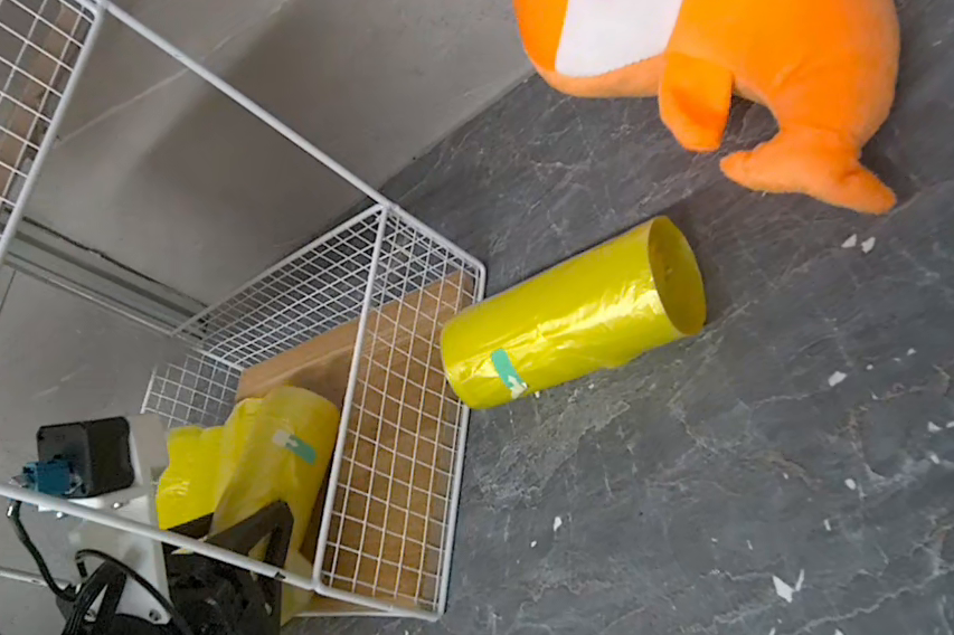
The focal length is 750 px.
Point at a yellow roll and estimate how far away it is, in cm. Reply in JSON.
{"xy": [615, 301], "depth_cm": 32.4}
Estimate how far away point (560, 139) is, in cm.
46.2
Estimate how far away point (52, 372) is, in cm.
75.3
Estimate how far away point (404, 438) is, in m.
0.450
